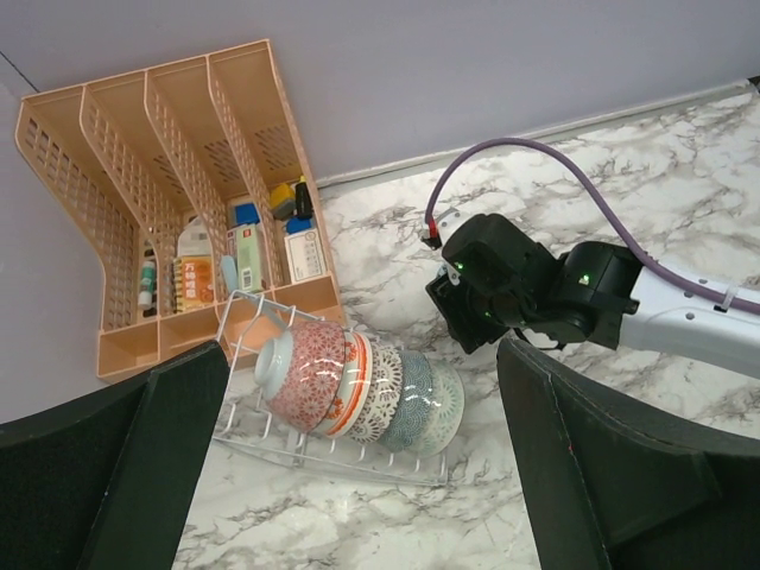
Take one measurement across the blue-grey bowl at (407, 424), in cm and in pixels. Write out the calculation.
Real size ≈ 10.6 cm
Edges: (397, 451), (422, 353)
Apparent size = √((422 - 397)² + (451 - 353)²) = 101 px
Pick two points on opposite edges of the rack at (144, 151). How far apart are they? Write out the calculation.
Real size ≈ 38.8 cm
Edges: (136, 70), (225, 352)
Apparent size = √((225 - 136)² + (352 - 70)²) = 296 px
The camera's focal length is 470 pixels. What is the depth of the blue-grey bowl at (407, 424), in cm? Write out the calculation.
Depth = focal length · real size / apparent size = 470 · 10.6 / 101 = 49.3 cm
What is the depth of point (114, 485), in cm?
8.9
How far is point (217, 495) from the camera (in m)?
0.592
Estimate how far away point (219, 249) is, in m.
0.699
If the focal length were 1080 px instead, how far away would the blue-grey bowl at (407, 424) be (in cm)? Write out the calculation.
Depth = focal length · real size / apparent size = 1080 · 10.6 / 101 = 113.3 cm
